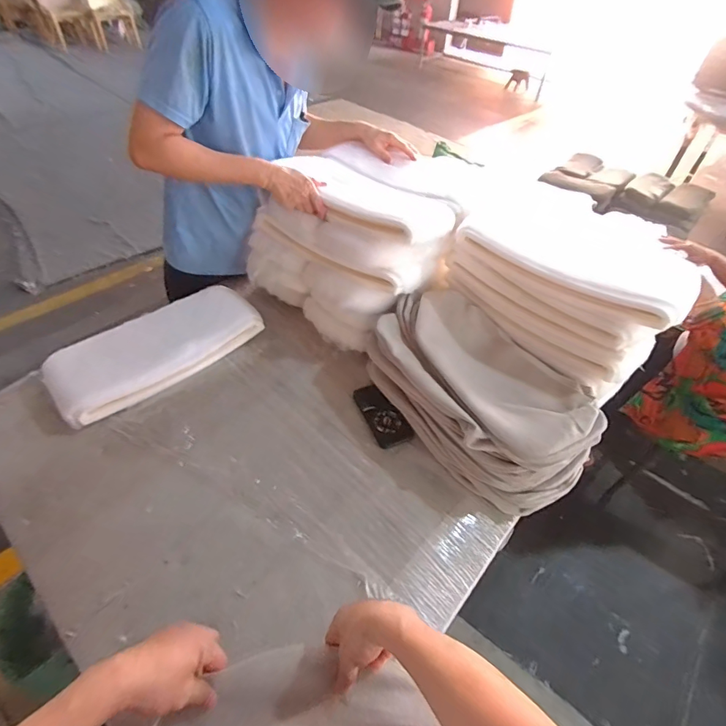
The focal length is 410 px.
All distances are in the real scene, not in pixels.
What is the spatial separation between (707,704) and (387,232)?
163.5cm

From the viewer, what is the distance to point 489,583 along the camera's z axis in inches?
55.43

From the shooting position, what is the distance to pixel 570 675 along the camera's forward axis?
1291mm

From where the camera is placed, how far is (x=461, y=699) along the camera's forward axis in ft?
1.254

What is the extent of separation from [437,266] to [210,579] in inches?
32.28

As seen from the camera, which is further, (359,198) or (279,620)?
(359,198)

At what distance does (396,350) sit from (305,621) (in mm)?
514

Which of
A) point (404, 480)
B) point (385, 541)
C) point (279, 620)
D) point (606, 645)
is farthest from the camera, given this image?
point (606, 645)

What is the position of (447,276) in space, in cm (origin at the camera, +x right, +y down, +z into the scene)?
(22.4, -22.9, 110.3)

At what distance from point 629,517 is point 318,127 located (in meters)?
1.807

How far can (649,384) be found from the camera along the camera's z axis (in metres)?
1.329

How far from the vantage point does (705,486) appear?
1640mm

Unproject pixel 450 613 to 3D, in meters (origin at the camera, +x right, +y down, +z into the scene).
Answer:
(0.147, 0.418, 0.693)

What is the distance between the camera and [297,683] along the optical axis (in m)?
0.521

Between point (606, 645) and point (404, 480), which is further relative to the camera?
point (606, 645)

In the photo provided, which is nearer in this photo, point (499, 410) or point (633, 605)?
point (499, 410)

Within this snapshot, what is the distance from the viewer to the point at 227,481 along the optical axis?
79.1cm

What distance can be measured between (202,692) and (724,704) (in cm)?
157.0

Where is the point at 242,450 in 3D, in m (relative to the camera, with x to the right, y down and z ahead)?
(-0.243, 0.177, 0.837)

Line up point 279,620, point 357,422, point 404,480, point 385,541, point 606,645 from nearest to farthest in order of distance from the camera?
point 279,620
point 385,541
point 404,480
point 357,422
point 606,645

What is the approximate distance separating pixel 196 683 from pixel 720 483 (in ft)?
6.427

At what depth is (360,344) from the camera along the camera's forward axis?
1.019 meters

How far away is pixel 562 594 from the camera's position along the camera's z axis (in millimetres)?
1402
